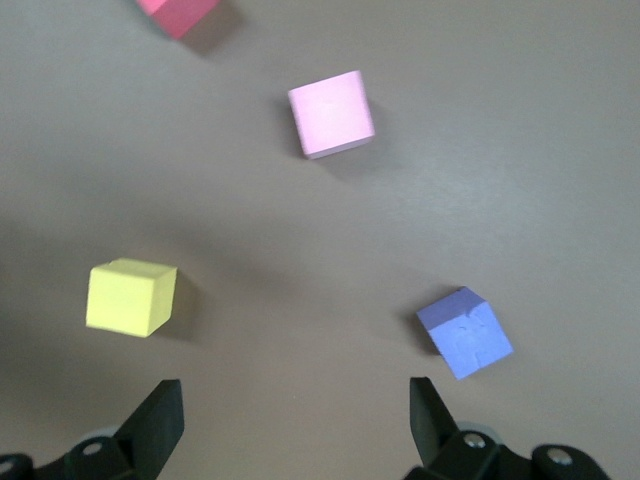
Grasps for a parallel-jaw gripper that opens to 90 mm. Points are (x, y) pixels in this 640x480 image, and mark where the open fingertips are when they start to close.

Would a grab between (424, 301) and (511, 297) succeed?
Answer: No

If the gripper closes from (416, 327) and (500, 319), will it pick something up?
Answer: Yes

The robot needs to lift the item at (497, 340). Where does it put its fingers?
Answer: [[425, 349], [497, 310]]

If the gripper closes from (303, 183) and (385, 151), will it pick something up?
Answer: No

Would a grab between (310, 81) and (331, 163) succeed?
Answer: Yes

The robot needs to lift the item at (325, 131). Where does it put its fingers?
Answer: [[289, 131], [374, 107]]

